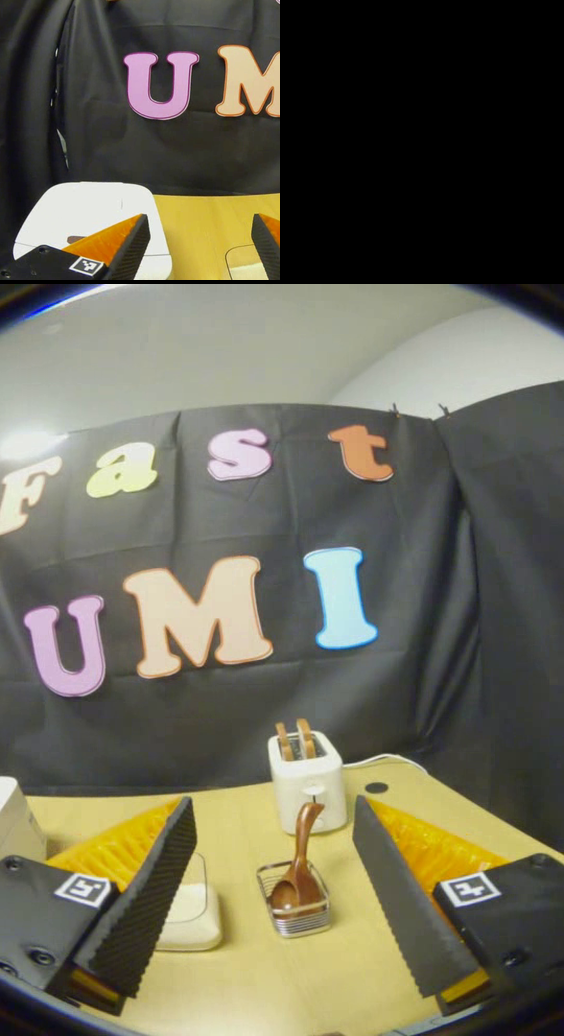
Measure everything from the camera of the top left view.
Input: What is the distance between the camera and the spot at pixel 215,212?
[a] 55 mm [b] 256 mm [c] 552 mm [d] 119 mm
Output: c
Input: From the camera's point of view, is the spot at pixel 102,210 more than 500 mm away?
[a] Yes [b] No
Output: b
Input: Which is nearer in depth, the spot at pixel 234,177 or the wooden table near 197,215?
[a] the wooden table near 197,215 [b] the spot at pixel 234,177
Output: a
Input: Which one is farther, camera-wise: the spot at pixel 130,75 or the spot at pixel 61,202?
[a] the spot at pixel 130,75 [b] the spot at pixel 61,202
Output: a
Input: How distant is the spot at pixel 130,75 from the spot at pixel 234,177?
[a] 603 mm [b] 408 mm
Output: a
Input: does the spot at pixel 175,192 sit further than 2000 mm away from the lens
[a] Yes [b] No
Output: b
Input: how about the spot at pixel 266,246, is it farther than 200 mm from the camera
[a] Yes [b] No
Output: b
